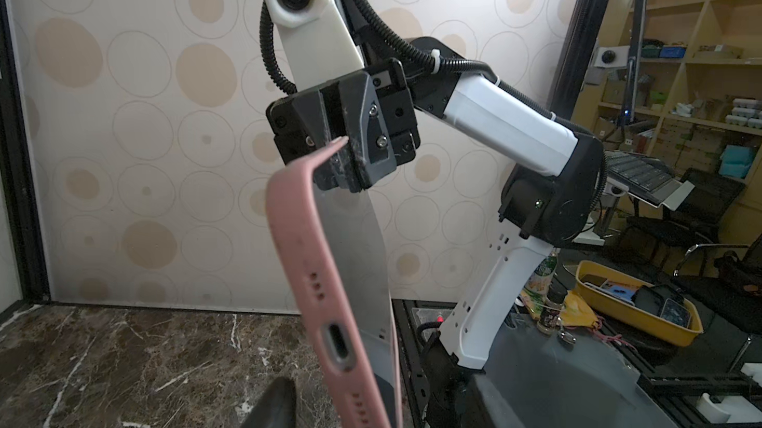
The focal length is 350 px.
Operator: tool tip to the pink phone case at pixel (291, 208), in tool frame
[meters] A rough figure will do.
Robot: Move the gripper 0.02 meters left, 0.05 meters up and 0.00 meters forward.
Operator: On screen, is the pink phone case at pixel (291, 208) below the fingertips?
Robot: No.
